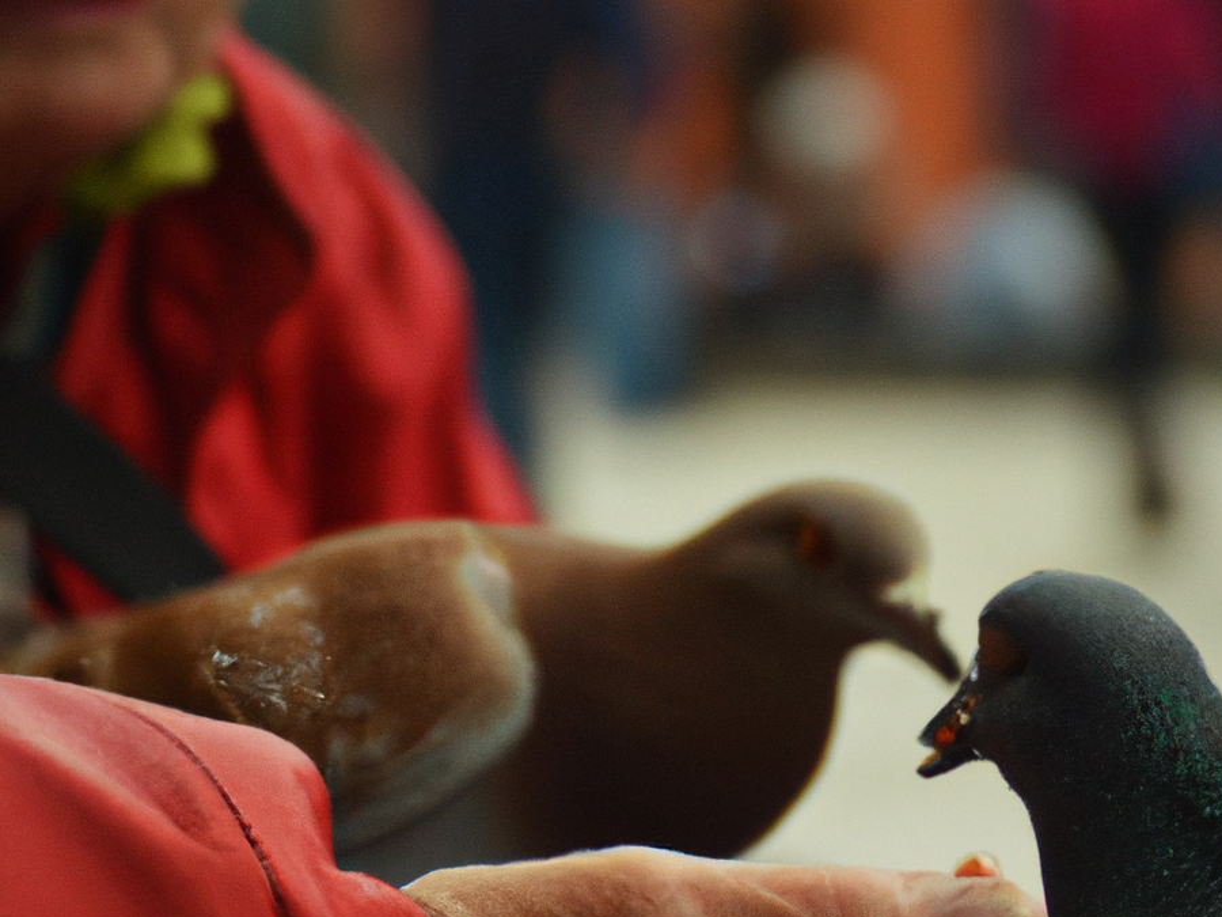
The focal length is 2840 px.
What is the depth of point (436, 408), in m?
0.930
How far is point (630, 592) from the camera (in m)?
0.672
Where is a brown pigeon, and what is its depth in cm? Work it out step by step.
Position in the image: (682, 679)
Edges: (382, 875), (915, 520)
Size in pixels = sqrt((915 - 382)^2 + (875 - 520)^2) = 640 px
Real size: about 15.0 cm
Depth = focal length * real size / size in pixels = 2840 * 15.0 / 640 = 66.6 cm
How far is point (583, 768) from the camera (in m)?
0.656
